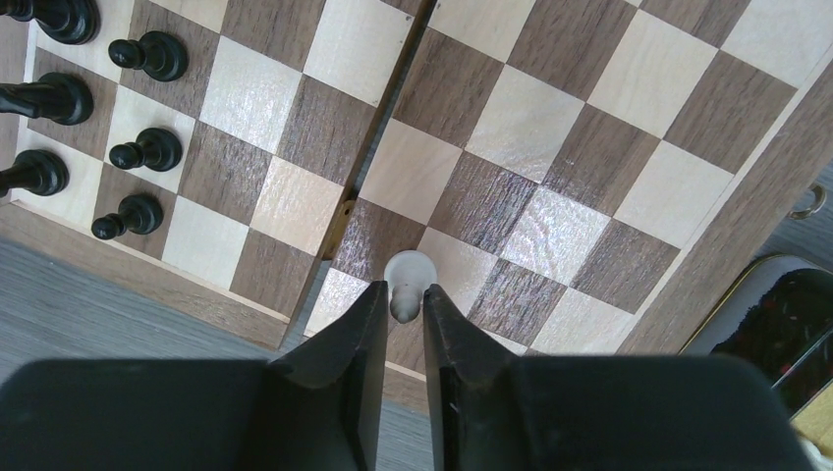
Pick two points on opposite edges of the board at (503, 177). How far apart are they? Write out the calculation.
Physical size: about 26.9 cm
Edge pixels: (75, 177), (814, 177)
Size in pixels = 814 - 75 = 739 px
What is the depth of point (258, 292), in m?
0.174
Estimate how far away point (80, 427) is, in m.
0.031
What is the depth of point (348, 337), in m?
0.093
